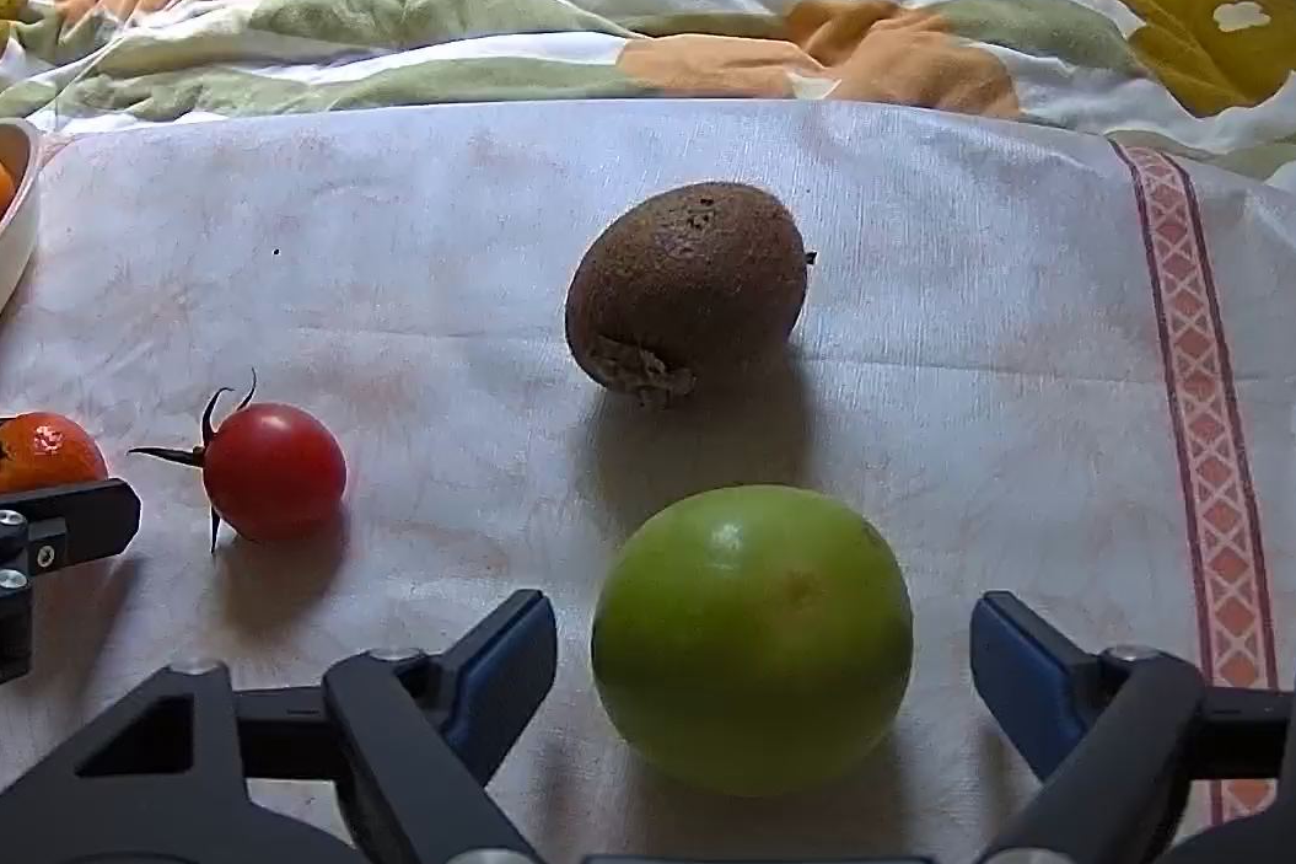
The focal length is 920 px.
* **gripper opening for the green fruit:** 1.8in
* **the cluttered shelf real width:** Not in view
